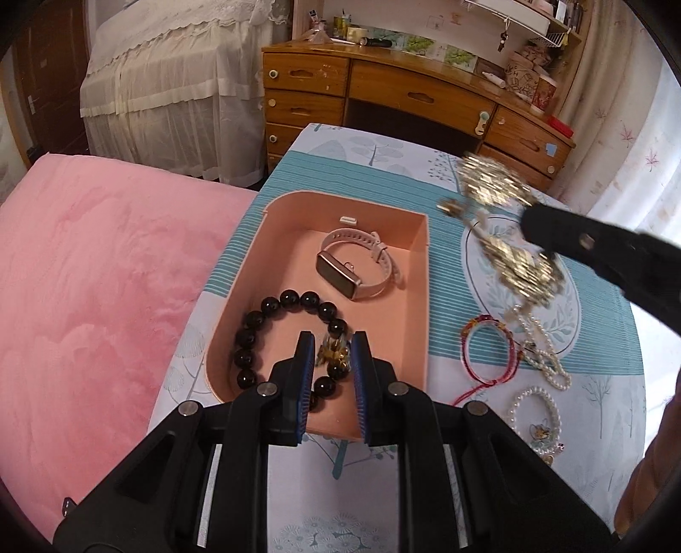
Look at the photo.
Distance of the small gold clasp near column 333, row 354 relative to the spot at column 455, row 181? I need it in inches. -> 12 inches
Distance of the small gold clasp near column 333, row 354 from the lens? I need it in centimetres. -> 18 centimetres
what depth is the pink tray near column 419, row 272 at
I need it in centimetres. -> 19 centimetres
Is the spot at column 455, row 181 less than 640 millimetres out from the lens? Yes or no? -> yes
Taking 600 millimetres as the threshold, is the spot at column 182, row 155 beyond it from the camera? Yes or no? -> yes
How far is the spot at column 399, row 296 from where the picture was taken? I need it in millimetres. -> 219 millimetres
